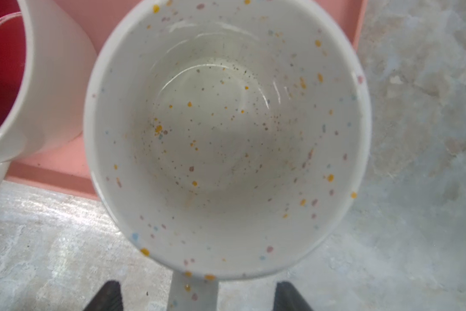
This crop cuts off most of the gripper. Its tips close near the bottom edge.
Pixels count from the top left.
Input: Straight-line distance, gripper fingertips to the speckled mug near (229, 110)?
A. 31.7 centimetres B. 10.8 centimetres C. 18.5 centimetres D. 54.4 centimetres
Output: B.
